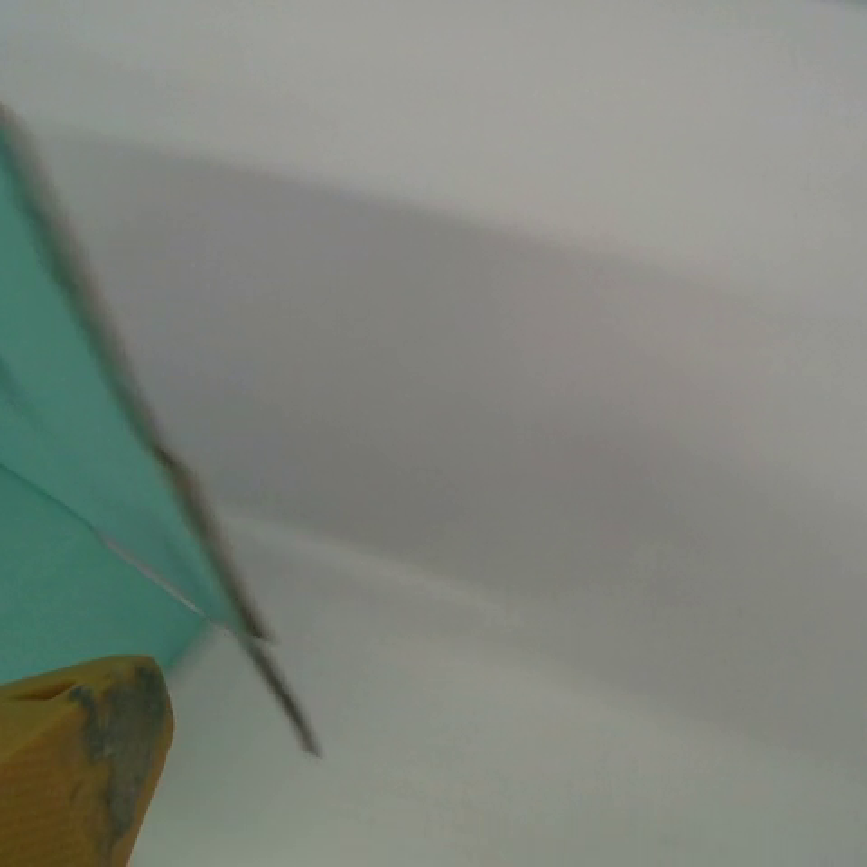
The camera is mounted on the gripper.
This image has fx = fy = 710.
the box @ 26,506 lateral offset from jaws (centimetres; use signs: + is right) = -18.6
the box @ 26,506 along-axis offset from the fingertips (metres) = 0.155
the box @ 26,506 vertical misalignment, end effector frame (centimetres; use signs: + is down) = 6.7
